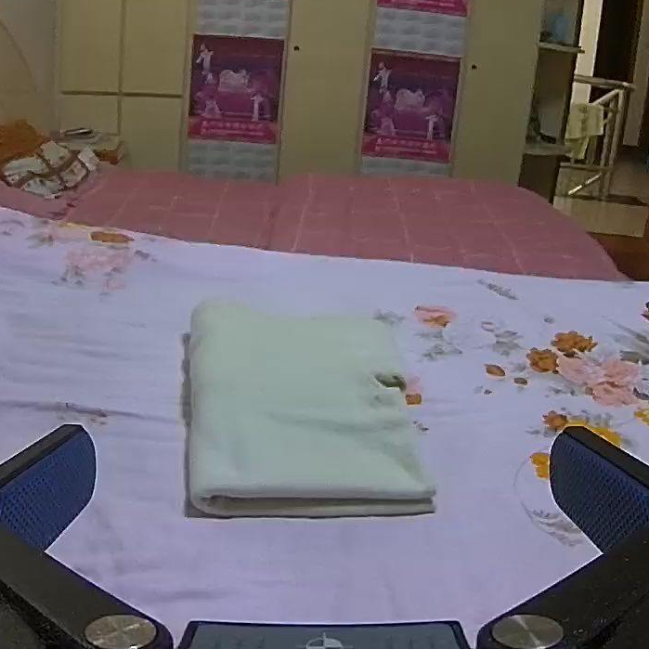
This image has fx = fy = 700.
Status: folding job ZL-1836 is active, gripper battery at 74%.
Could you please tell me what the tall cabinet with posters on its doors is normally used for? Storing clothes and belongings
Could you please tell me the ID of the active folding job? ZL-1836
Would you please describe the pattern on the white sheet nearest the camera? Floral, with orange and pink flowers
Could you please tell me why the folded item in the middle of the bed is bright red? It isn't red; it's pale green.
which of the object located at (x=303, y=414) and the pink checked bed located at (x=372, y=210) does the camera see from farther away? The pink checked bed
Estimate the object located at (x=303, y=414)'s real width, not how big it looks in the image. 19 cm
